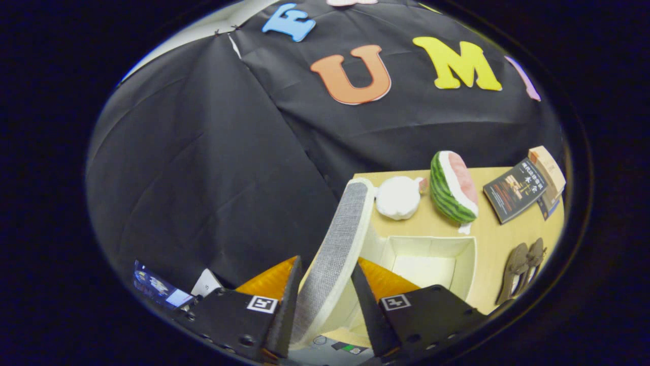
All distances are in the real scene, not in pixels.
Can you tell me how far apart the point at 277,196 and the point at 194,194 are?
43.2cm

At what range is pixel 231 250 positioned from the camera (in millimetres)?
661

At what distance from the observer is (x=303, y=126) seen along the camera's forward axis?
806mm

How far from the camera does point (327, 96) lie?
650 mm

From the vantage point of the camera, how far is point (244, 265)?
2.326 feet

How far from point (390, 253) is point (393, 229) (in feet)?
0.502

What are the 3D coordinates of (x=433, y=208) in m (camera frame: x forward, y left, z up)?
(0.479, -0.358, -0.091)

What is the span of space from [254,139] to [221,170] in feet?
0.749

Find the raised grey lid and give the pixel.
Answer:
(335, 249)

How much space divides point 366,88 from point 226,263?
117.8 cm

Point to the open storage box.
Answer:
[459,277]

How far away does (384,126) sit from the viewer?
66.6 centimetres

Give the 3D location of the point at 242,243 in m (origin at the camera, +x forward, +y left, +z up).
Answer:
(0.708, 0.447, -0.340)

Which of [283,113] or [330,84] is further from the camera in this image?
[283,113]

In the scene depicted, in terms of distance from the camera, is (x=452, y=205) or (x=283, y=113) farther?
(x=283, y=113)

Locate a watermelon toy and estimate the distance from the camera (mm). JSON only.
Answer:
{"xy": [449, 190], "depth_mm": 374}

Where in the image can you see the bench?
(487, 234)

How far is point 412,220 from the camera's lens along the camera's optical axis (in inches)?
19.05

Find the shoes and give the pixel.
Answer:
[523,266]

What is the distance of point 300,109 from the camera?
28.35 inches

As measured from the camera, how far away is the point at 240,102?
590mm

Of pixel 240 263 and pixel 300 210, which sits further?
pixel 300 210
